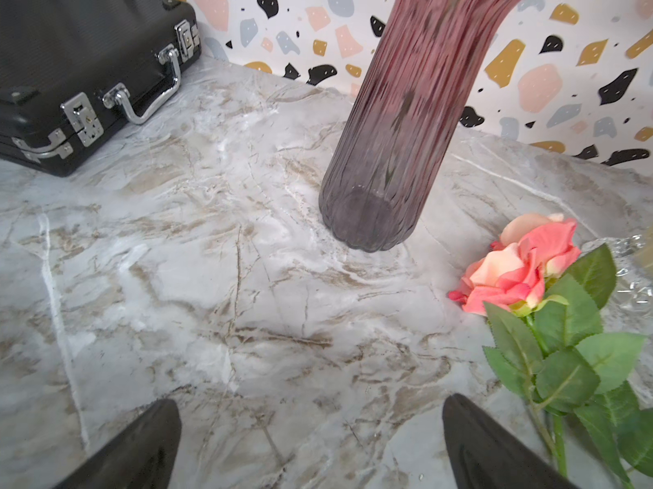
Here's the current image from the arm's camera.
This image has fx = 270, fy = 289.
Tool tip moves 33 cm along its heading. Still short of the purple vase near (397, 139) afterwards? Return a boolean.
false
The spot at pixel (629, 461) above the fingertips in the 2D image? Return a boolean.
False.
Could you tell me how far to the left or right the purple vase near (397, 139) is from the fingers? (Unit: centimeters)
I'd say 6.3 cm right.
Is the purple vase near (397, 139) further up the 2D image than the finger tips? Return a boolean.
True.
